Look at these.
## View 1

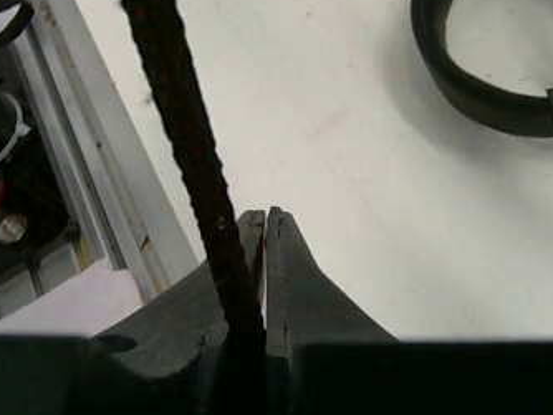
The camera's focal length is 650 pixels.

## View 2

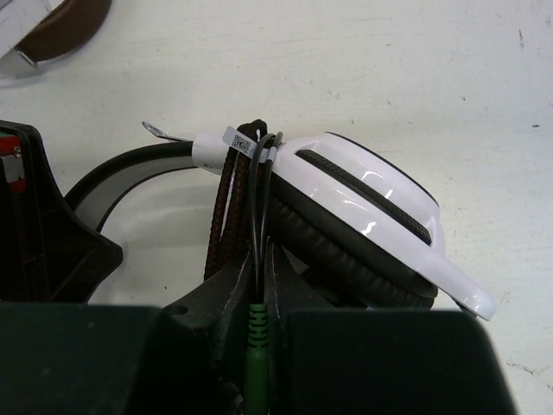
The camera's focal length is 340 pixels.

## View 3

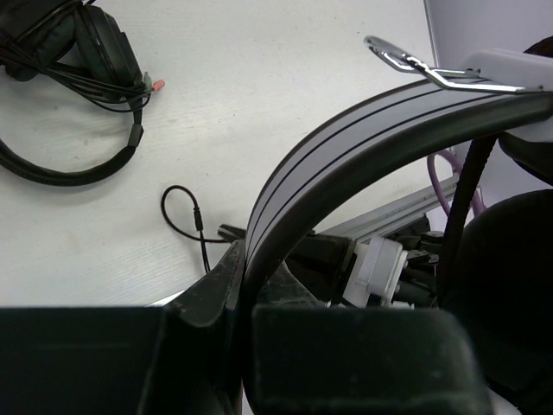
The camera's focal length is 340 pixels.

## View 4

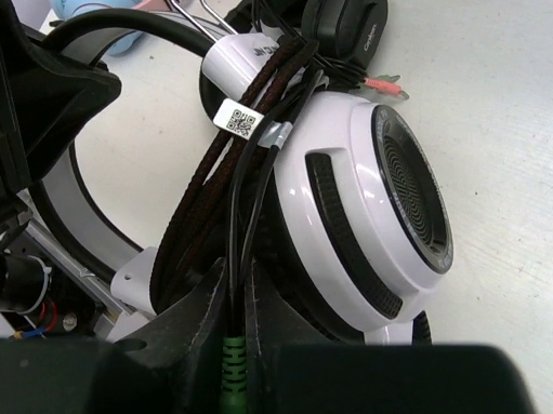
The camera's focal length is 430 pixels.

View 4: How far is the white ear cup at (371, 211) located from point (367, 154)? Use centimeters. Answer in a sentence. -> That's roughly 1.9 cm.
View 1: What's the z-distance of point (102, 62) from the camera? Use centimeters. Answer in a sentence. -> I'd say 46.0 cm.
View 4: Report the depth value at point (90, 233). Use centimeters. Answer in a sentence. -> That's 23.2 cm.
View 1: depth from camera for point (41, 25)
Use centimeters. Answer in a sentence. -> The camera is 50.8 cm from point (41, 25).
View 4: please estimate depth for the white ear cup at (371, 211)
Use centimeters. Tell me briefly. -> Close to 13.4 cm.
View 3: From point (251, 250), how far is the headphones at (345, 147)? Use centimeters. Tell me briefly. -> Roughly 4.0 cm in a straight line.
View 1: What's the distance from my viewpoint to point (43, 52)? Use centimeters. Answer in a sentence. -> Point (43, 52) sits about 49.3 cm away.
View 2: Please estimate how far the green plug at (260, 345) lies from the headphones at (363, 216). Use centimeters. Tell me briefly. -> 6.0 cm or so.
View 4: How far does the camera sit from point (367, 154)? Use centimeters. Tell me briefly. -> Roughly 13.9 cm from the viewpoint.
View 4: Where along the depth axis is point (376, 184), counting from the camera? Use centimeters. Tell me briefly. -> Close to 13.6 cm.
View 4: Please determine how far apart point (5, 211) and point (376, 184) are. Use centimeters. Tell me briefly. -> Close to 14.9 cm.
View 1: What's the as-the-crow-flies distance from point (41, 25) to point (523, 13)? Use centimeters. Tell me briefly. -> About 36.1 cm, straight-line.
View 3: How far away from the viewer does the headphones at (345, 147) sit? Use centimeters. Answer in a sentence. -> That's 8.9 cm.
